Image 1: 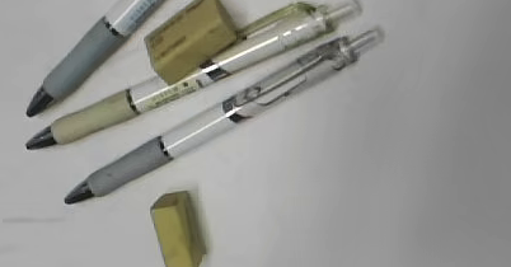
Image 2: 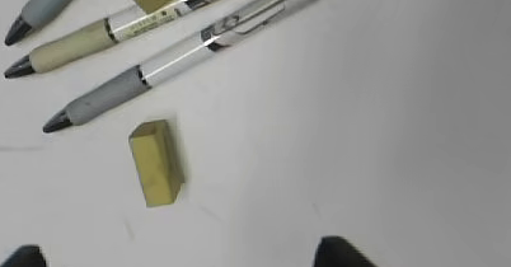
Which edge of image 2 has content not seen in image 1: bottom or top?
bottom
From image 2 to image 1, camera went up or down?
up
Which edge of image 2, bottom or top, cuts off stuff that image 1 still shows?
top
